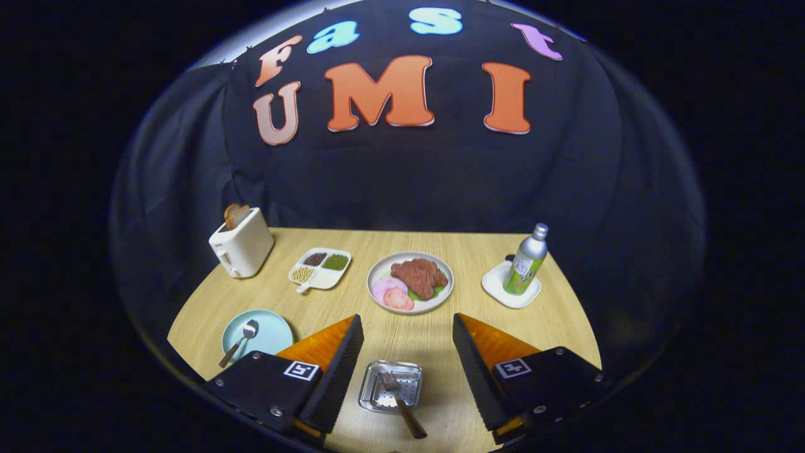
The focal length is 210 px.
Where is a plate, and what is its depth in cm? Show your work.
Pixel: (381, 269)
Edges: (367, 283), (454, 283)
Span in pixels = 454 - 367 = 87 px
Real span ≈ 21.3 cm
Depth = focal length · real span / span in pixels = 210 · 21.3 / 87 = 51.4 cm
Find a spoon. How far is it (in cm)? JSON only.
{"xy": [249, 329], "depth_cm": 32.3}
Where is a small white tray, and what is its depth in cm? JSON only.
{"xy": [493, 280], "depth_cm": 49.2}
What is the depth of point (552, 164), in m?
0.517
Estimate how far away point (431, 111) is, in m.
0.508
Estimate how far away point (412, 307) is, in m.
0.426
